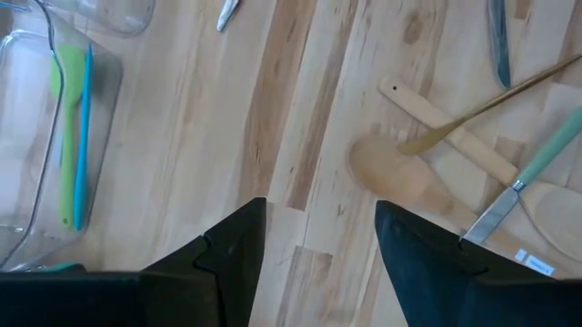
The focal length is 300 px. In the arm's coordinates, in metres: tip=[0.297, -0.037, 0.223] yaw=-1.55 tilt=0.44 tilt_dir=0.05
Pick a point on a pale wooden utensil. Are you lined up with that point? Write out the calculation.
Pale wooden utensil: pixel (550, 201)
Where the gripper would land: (305, 200)
Offset right in the image ≈ 0.262 m
Offset up in the image ≈ -0.002 m
Image right, in the arm's axes = (cos(yaw), sin(yaw)) = (cos(-1.55), sin(-1.55)) = (0.021, -1.000)
Image up, in the arm's axes = (-sin(yaw), cos(yaw)) = (1.000, 0.021)
Move = offset right * image right + offset up * image up = 0.262 * (0.021, -1.000) + (-0.002) * (1.000, 0.021) = (0.004, -0.262) m
New position = tip + move = (0.297, -0.037) + (0.004, -0.262) = (0.301, -0.299) m
Distance to move = sqrt(0.004^2 + (-0.262)^2) = 0.262 m
Lined up (within 0.02 m)? 0.262 >= 0.02, so no
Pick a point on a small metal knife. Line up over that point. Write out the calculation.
Small metal knife: pixel (500, 66)
Where the gripper would land: (305, 200)
Offset right in the image ≈ 0.211 m
Offset up in the image ≈ 0.142 m
Image right, in the arm's axes = (cos(yaw), sin(yaw)) = (cos(-1.55), sin(-1.55)) = (0.021, -1.000)
Image up, in the arm's axes = (-sin(yaw), cos(yaw)) = (1.000, 0.021)
Move = offset right * image right + offset up * image up = 0.211 * (0.021, -1.000) + 0.142 * (1.000, 0.021) = (0.146, -0.208) m
New position = tip + move = (0.297, -0.037) + (0.146, -0.208) = (0.443, -0.245) m
Distance to move = sqrt(0.146^2 + (-0.208)^2) = 0.254 m
Lined up to begin with (within 0.02 m)? 0.254 >= 0.02, so no
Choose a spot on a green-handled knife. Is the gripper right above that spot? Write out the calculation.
Green-handled knife: pixel (502, 205)
Where the gripper would land: (305, 200)
Offset right in the image ≈ 0.208 m
Offset up in the image ≈ -0.007 m
Image right, in the arm's axes = (cos(yaw), sin(yaw)) = (cos(-1.55), sin(-1.55)) = (0.021, -1.000)
Image up, in the arm's axes = (-sin(yaw), cos(yaw)) = (1.000, 0.021)
Move = offset right * image right + offset up * image up = 0.208 * (0.021, -1.000) + (-0.007) * (1.000, 0.021) = (-0.003, -0.208) m
New position = tip + move = (0.297, -0.037) + (-0.003, -0.208) = (0.294, -0.245) m
Distance to move = sqrt((-0.003)^2 + (-0.208)^2) = 0.208 m
Lined up (within 0.02 m)? 0.208 >= 0.02, so no
